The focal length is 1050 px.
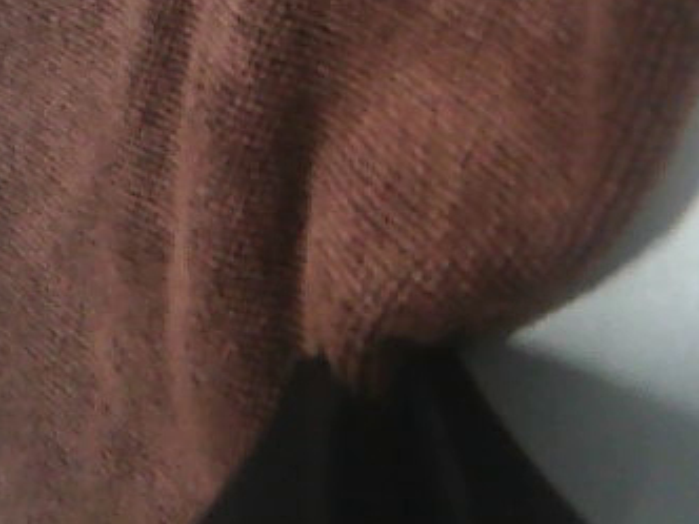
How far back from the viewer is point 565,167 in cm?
10.0

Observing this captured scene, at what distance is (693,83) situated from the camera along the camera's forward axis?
95 millimetres

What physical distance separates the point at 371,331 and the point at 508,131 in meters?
0.026

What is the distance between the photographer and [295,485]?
0.295 ft

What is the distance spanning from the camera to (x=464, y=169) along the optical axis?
10.5cm

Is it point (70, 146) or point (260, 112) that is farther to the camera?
point (70, 146)

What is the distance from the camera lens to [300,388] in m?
0.108

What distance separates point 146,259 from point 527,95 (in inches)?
2.53

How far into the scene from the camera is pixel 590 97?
3.83 inches

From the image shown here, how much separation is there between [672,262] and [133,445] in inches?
3.20

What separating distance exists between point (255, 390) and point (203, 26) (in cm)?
4.5

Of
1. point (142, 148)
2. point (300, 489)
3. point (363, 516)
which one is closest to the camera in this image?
point (300, 489)

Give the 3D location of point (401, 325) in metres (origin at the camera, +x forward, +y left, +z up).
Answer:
(0.111, -0.005, -0.007)

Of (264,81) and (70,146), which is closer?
(264,81)

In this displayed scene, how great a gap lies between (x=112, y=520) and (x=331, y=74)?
75mm

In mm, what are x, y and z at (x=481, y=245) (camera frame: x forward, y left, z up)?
(105, -13, 2)

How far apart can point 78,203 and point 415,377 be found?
0.068 m

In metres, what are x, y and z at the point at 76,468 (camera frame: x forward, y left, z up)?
(0.160, 0.040, -0.030)

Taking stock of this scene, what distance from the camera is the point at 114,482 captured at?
6.05 inches

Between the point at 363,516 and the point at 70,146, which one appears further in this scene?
the point at 70,146

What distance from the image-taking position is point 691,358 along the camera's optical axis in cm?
10.2

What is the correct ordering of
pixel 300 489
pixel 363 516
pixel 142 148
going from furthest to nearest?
1. pixel 142 148
2. pixel 363 516
3. pixel 300 489

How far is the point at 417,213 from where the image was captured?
0.108 m
